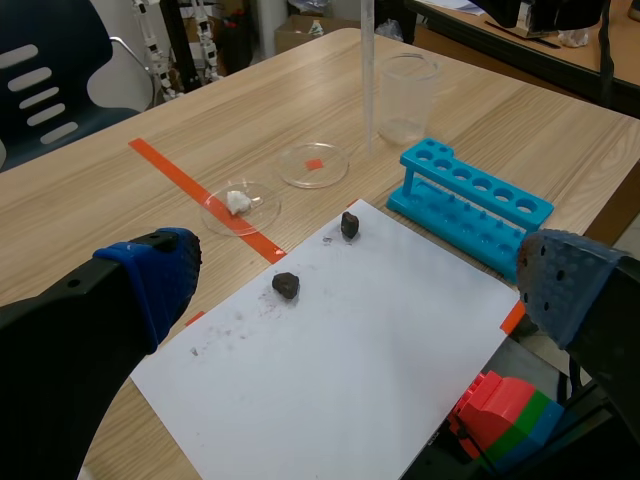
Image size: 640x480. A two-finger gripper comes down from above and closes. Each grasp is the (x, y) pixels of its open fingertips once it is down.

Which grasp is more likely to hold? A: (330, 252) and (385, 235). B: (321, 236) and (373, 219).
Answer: B

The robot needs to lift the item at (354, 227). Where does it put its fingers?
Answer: [[332, 227], [366, 232]]

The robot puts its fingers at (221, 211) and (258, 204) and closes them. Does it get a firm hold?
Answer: Yes

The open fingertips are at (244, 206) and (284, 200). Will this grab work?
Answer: No

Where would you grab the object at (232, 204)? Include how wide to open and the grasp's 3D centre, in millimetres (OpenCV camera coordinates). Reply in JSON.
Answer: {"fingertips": [[219, 209], [259, 200]], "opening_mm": 48, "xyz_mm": [-99, -50, 466]}

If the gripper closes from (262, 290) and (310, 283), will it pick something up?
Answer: Yes

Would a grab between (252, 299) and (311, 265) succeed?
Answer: Yes

